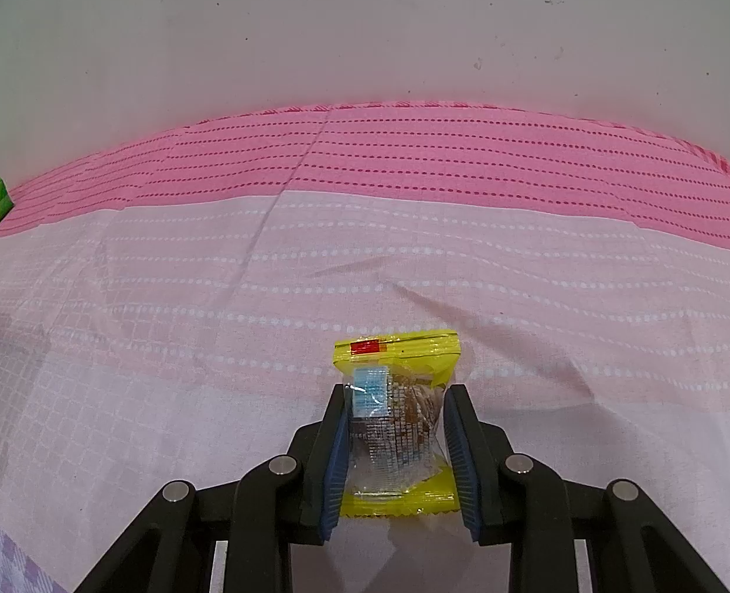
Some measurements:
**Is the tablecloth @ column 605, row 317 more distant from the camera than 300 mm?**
no

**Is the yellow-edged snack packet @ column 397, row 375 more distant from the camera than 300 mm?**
no

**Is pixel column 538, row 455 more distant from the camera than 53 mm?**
yes

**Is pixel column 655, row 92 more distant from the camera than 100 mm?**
yes

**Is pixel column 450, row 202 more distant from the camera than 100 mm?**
yes

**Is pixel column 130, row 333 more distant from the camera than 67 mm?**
yes

